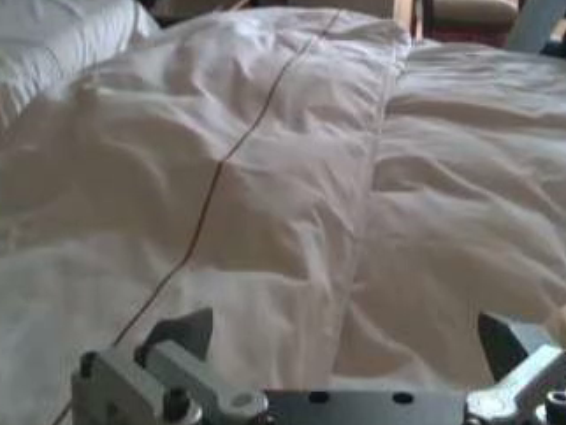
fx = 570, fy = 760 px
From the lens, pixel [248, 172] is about 674 mm away.
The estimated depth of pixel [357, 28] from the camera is 1411 mm.
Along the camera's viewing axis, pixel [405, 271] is 639 mm out.
